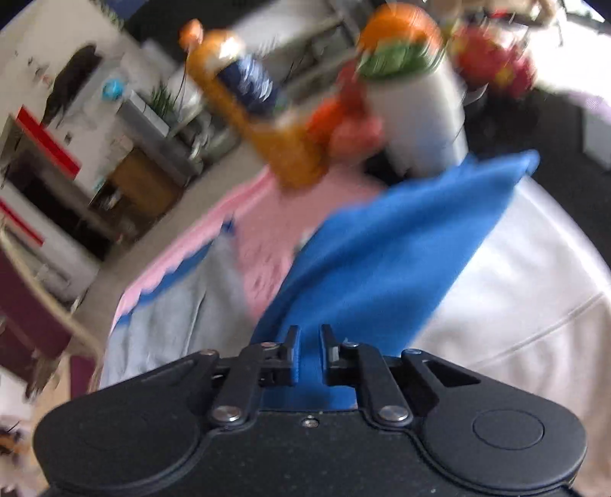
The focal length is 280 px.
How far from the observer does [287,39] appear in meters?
1.66

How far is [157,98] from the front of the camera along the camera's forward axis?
5.711 feet

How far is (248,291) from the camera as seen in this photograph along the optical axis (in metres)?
0.33

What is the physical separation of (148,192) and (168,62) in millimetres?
1097

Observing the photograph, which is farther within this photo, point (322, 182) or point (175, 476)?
point (322, 182)

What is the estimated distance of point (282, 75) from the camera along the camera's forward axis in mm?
1873

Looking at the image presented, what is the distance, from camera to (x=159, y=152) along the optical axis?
6.431ft

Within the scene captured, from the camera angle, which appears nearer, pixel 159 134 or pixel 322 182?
pixel 322 182

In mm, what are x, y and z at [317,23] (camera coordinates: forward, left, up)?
(1599, -41, 1854)

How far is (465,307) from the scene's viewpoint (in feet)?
0.43

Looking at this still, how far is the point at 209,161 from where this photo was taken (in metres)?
2.21

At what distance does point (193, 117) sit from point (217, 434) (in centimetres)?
235.3

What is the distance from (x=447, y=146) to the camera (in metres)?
0.24

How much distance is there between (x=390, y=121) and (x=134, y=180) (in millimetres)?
2331

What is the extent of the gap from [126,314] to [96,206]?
2293 mm

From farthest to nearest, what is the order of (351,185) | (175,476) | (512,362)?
(351,185)
(512,362)
(175,476)

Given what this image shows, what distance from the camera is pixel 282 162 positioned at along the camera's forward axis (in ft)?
1.22

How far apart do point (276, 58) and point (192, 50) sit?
2027 millimetres

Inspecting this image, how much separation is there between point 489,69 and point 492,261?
31.2cm

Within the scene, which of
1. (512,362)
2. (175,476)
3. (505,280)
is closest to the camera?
(175,476)

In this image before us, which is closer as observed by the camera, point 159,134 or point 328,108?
point 328,108

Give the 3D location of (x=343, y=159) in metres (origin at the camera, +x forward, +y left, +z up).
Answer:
(0.338, -0.039, 0.131)

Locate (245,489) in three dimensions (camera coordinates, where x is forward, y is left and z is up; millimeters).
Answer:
(39, 12, -42)
